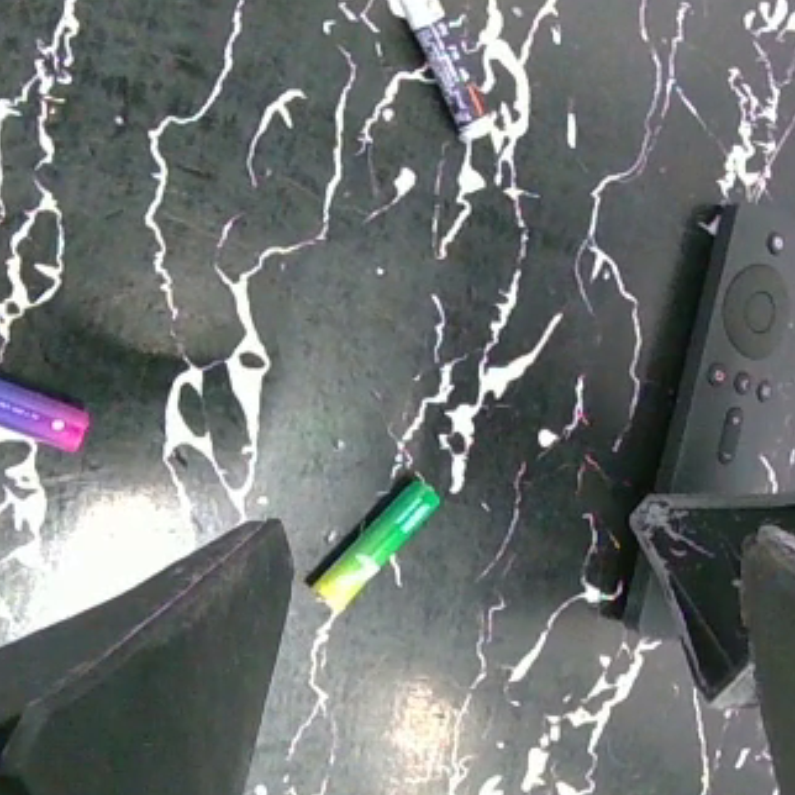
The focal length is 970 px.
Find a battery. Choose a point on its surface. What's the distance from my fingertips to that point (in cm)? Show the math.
Where the fingertips would meet: pixel (509, 546), depth ≈ 14.9 cm
Battery: pixel (416, 499), depth ≈ 27.4 cm
Ahead = object depth - fingertip depth = 27.4 - 14.9 = 12.5 cm
Right of the fingertips ≈ -2.8 cm
Down from the fingertips ≈ 0.3 cm
Total distance = √(ahead² + right² + down²) = √(12.5² + (-2.8)² + 0.3²) = 12.8 cm
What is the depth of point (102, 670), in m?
0.09
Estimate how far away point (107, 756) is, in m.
0.09
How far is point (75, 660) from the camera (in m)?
0.09
